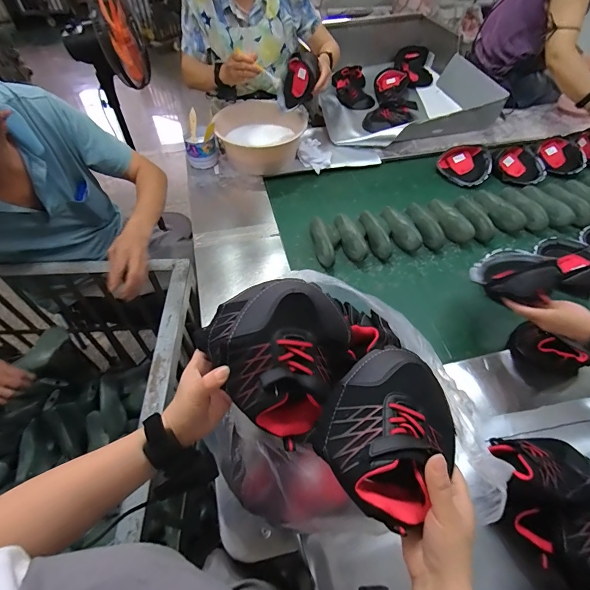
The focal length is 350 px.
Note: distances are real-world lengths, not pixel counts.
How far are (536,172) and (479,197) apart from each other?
0.320m

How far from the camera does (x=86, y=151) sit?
2.644ft

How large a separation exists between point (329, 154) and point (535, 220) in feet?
2.295

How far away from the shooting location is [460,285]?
3.071ft

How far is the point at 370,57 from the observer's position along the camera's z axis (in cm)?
173.4

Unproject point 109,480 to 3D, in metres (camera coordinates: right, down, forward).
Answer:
(-0.200, 0.200, 0.373)

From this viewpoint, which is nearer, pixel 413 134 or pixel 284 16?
pixel 284 16

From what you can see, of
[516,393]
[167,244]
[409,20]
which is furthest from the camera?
[409,20]

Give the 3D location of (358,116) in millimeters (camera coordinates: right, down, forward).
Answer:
(256, -716, 1391)

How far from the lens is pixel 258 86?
4.222 feet

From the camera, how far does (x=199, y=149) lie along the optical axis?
1.161 m

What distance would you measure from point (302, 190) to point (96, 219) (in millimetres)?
637

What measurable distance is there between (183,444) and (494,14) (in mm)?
1883

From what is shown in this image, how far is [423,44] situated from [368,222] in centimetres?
128.0

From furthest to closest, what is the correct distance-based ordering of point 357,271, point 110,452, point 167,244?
point 167,244 > point 357,271 > point 110,452

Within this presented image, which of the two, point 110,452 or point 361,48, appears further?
point 361,48

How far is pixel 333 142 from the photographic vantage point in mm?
1309

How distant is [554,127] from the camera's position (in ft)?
4.738

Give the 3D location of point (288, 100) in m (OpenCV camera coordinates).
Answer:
(-0.022, -0.639, 1.144)

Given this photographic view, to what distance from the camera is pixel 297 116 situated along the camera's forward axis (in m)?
1.267

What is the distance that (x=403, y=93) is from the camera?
1563 millimetres

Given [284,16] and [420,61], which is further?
[420,61]

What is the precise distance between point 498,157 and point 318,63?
69.5 cm
